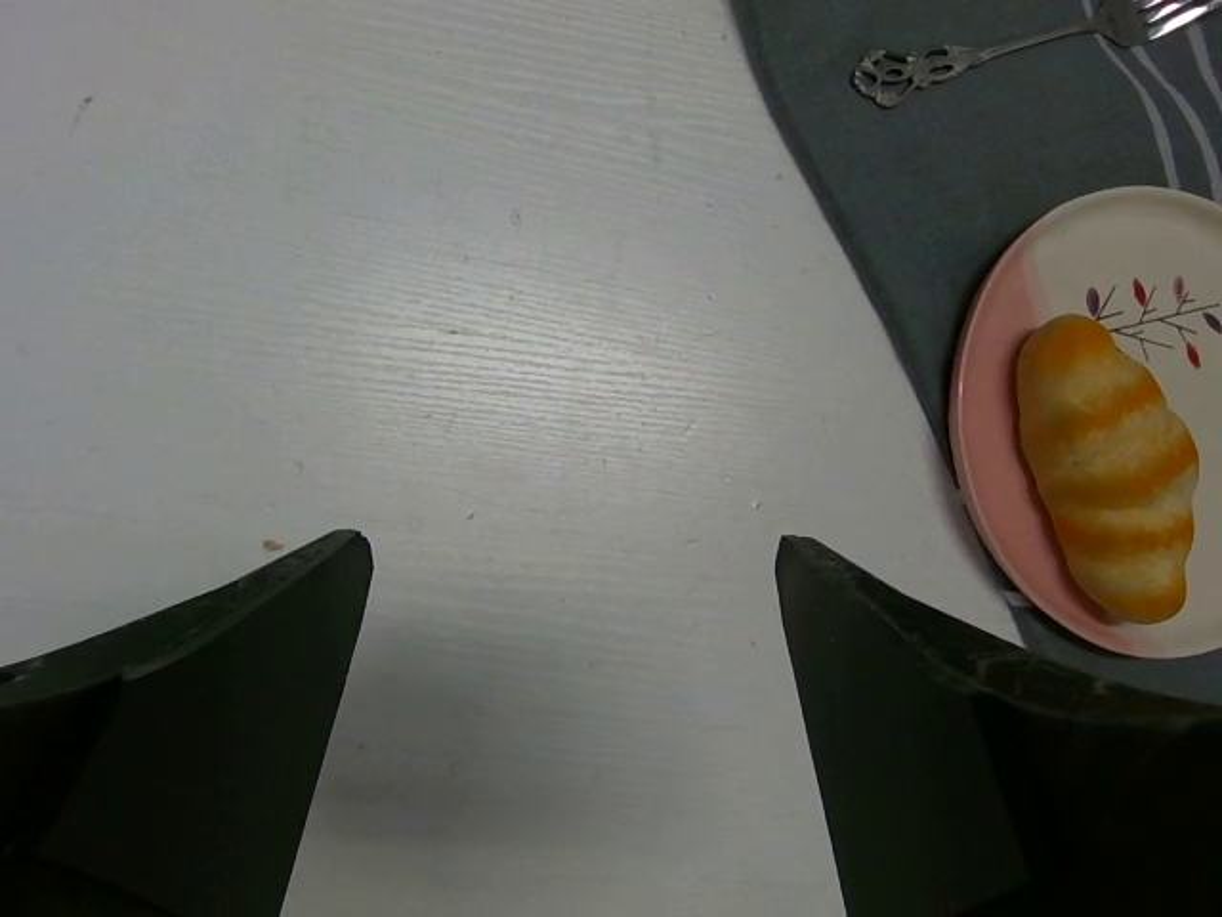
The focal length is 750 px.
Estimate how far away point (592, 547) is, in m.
0.291
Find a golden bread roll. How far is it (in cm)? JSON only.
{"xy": [1114, 459], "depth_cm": 29.0}
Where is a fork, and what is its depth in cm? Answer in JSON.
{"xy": [888, 77], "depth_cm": 32.0}
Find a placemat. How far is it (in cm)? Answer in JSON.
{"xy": [930, 182], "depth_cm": 32.2}
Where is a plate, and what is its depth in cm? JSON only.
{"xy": [1121, 256], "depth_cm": 33.6}
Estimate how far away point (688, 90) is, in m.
0.306
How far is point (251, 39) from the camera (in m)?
0.273
